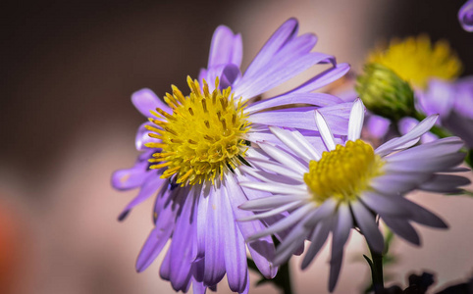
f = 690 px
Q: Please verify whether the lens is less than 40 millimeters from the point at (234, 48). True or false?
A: false
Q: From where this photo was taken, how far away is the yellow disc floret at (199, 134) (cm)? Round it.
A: around 7 centimeters
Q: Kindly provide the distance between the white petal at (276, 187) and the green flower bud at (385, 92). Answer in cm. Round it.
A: around 3 centimeters
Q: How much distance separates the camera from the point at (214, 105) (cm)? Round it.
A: around 7 centimeters
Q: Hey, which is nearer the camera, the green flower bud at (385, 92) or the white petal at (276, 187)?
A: the white petal
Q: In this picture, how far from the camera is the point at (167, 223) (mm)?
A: around 77 millimeters
